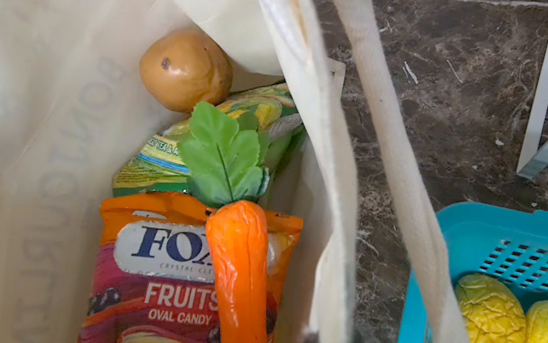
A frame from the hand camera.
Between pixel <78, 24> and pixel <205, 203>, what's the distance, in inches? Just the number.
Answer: 4.7
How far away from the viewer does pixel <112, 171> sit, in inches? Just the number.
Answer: 11.0
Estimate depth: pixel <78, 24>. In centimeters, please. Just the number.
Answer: 22.5
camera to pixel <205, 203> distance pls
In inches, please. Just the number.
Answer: 9.5
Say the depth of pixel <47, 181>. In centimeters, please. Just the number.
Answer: 25.5
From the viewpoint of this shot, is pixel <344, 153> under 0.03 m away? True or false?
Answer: False.
